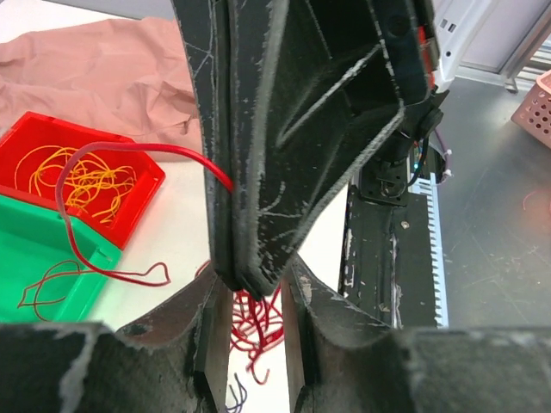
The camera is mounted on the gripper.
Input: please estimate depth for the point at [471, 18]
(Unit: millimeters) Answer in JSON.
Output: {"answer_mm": 398}
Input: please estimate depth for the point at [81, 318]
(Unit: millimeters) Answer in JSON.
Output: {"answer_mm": 368}
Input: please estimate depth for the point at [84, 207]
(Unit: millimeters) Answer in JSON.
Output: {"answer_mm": 456}
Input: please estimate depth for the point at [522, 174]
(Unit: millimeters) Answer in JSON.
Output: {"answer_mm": 609}
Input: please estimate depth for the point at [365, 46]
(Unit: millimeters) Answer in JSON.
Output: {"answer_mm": 114}
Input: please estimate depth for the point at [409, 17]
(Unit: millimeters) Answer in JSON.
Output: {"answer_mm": 109}
